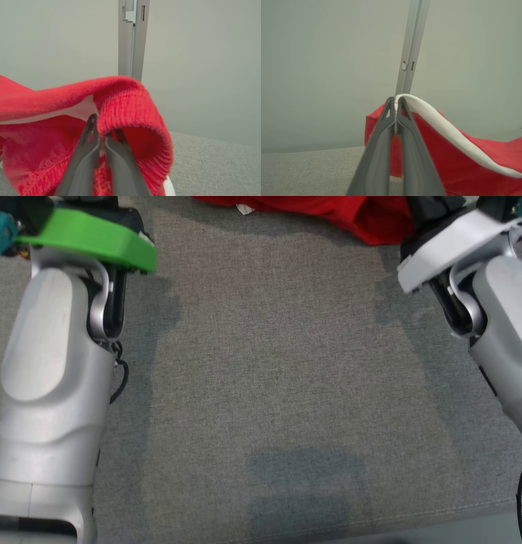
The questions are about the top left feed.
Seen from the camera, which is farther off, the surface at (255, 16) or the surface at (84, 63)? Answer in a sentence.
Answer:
The surface at (84, 63) is the farther one.
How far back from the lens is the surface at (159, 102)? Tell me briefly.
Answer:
57.4cm.
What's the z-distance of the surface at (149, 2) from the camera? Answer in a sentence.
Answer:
The depth is 44.3cm.
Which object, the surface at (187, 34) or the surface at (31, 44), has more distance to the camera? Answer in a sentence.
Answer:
The surface at (31, 44), it's more distant.
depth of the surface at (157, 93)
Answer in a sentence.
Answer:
It's 56.1cm away.
